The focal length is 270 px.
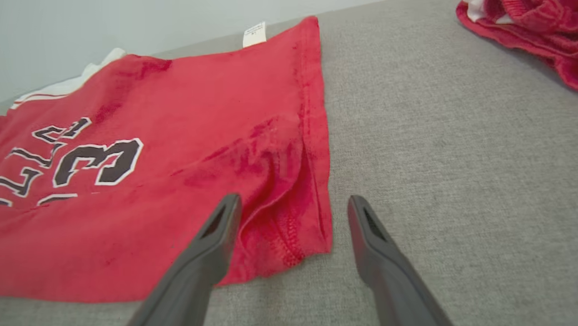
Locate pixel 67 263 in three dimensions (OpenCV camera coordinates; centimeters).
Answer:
(-12.5, 5.7, 15.3)

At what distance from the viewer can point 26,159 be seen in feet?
0.757

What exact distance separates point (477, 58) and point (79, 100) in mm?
354

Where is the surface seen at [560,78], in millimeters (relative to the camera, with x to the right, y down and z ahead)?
(178, -56, 168)

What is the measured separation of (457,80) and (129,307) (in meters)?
0.243

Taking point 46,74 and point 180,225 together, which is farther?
point 46,74

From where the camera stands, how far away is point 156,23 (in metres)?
0.577

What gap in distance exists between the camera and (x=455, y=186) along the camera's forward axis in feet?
0.448

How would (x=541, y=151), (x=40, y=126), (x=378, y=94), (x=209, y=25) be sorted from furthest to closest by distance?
(x=209, y=25)
(x=40, y=126)
(x=378, y=94)
(x=541, y=151)

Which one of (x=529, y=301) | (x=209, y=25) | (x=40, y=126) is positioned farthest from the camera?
(x=209, y=25)

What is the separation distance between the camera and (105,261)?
0.150 m

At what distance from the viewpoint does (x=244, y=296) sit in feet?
0.421

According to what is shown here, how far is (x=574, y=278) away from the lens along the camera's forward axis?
3.94 inches

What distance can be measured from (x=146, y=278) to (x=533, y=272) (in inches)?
6.98

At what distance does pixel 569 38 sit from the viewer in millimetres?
161

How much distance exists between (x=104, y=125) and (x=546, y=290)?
313mm

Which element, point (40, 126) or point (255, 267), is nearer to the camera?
point (255, 267)

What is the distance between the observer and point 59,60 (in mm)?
652

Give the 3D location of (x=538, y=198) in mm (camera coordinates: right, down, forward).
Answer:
(118, 17, 123)

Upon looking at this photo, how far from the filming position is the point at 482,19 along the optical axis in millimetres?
222

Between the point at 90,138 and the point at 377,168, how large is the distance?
0.774ft

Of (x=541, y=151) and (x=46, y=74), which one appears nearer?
(x=541, y=151)

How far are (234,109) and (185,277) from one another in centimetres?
16.1
